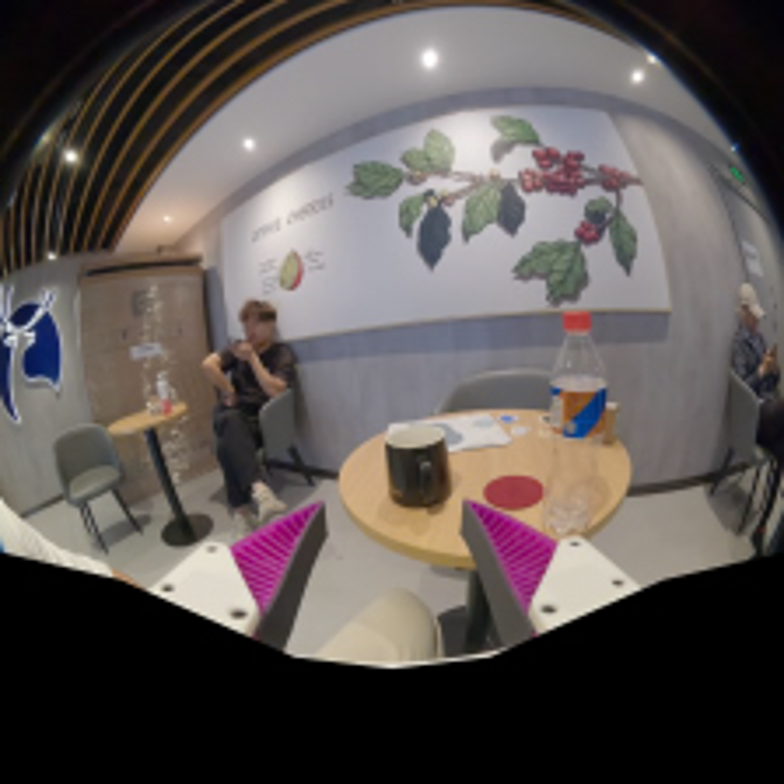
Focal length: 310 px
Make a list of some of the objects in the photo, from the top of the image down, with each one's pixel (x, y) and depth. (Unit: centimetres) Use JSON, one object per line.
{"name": "botanical wall picture", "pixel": [446, 201], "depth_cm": 131.6}
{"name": "plastic bottle with red cap", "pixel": [579, 376], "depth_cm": 25.8}
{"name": "gray chair", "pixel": [523, 386], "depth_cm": 120.5}
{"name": "gray chair", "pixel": [278, 418], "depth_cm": 175.1}
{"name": "white printed paper", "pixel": [460, 432], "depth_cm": 69.1}
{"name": "black mug", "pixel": [418, 456], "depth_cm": 41.0}
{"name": "red round coaster", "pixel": [509, 491], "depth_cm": 42.0}
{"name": "small round wooden table", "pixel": [183, 530], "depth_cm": 136.4}
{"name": "small round wooden table", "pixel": [432, 537], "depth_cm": 35.3}

